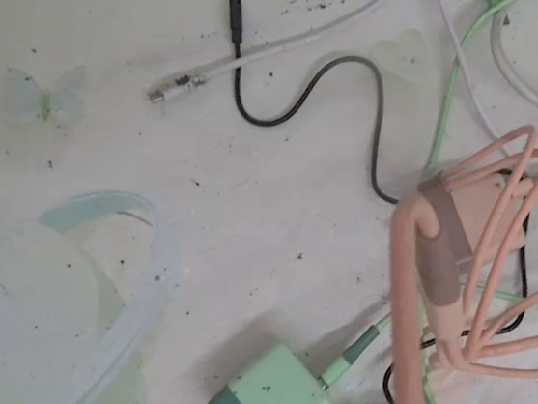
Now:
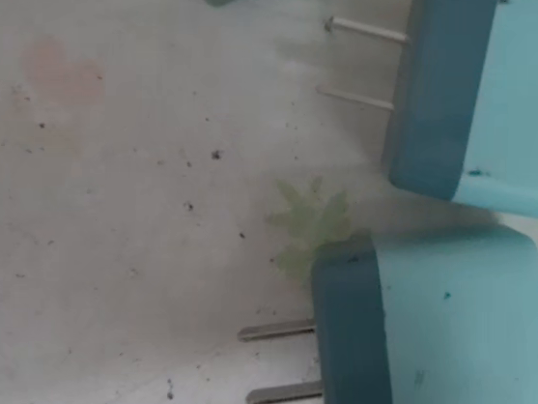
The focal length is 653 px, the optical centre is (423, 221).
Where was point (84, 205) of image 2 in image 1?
out of view
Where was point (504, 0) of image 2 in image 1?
out of view
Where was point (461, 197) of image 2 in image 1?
out of view
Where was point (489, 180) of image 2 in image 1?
out of view
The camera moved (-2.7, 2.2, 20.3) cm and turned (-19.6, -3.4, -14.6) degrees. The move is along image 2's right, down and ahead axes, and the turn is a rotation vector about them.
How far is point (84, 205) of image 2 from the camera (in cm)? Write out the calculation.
In image 1: out of view, so can't triangulate
Depth by eye ~ 14.0 cm
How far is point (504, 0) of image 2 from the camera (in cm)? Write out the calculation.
In image 1: out of view, so can't triangulate
Depth by eye ~ 11.9 cm
